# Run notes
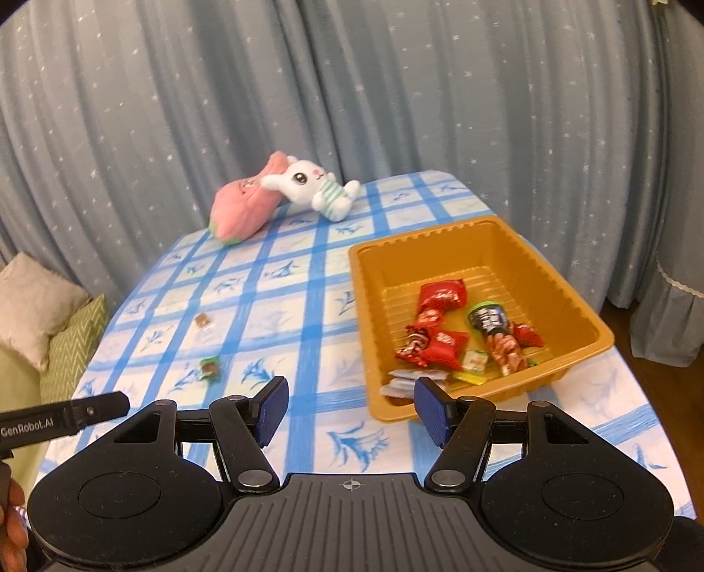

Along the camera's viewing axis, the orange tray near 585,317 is 23.7cm out.
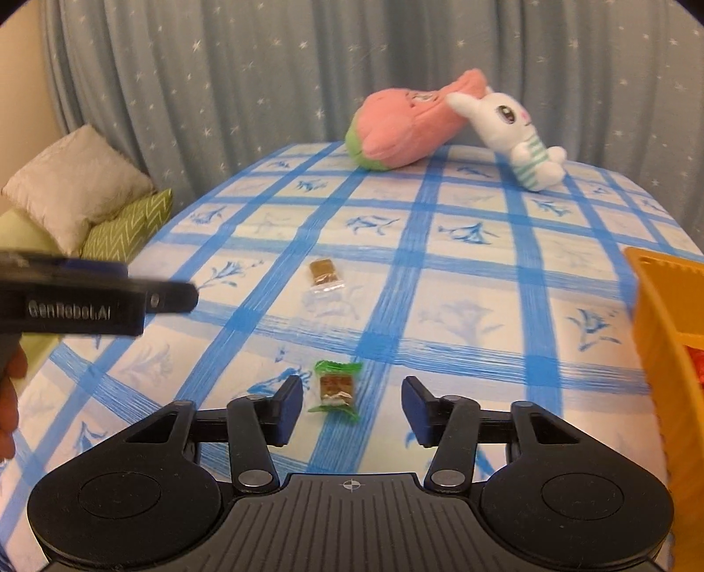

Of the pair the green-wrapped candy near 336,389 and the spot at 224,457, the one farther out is the green-wrapped candy near 336,389.
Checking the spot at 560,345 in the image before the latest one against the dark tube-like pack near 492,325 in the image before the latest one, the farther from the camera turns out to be the dark tube-like pack near 492,325 in the image before the latest one.
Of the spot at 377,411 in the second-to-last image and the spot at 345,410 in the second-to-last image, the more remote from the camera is the spot at 345,410 in the second-to-last image.
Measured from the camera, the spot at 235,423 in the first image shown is 7.7cm away.
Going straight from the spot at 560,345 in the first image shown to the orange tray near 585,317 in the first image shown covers 4.9cm.
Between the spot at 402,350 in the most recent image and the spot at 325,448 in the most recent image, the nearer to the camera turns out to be the spot at 325,448 in the most recent image.
